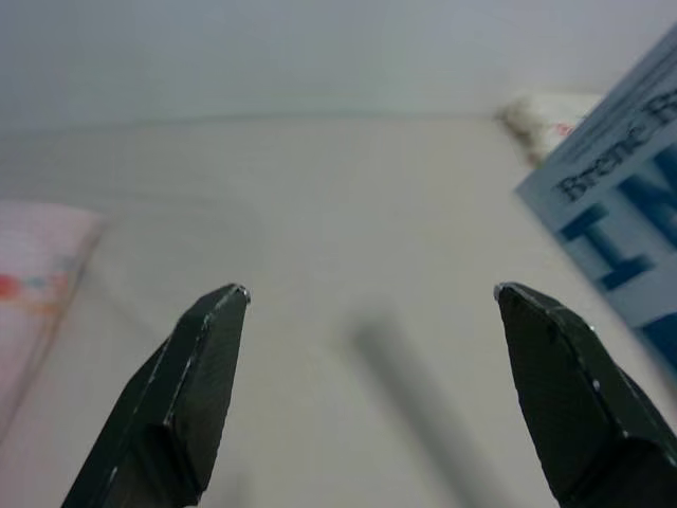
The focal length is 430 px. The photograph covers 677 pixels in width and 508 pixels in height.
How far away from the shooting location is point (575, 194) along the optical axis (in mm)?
244

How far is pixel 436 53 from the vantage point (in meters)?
0.882

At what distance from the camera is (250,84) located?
0.870 m

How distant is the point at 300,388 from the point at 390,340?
0.122 meters

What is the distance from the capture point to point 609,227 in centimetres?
23.0

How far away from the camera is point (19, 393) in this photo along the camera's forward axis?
0.447 m

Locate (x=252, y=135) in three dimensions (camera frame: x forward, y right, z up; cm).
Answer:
(87.9, -18.9, 23.8)

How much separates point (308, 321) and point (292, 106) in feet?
1.806

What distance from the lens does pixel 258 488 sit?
39.3 cm

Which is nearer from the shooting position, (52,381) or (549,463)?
(549,463)

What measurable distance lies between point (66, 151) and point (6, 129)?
0.139 m

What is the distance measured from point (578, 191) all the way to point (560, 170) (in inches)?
0.64

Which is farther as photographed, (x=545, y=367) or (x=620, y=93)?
(x=620, y=93)

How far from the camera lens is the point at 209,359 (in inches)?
3.30

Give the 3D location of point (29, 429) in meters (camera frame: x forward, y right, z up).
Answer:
(0.445, -0.330, -0.185)

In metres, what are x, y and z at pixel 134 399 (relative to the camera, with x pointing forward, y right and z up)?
(0.070, -0.034, -0.024)

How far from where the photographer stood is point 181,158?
82.8 centimetres

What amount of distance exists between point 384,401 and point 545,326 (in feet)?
1.309

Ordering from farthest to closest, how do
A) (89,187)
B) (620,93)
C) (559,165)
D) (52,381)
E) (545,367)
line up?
(89,187) → (52,381) → (559,165) → (620,93) → (545,367)

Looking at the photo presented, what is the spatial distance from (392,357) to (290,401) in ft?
0.419

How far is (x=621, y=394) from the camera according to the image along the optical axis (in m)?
0.070

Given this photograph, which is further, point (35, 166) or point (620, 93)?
point (35, 166)

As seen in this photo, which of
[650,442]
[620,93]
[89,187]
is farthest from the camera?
[89,187]
